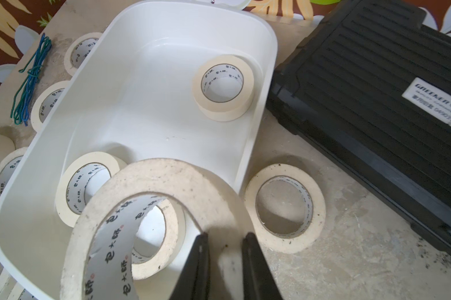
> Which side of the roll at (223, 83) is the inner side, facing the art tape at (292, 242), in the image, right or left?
right
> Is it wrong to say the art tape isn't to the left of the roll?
no
